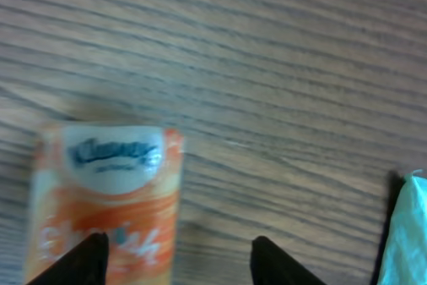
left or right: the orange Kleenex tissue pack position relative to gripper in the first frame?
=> Left.
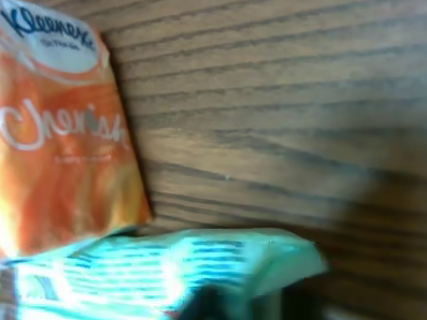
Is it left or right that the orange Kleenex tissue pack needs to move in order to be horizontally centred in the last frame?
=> Right.
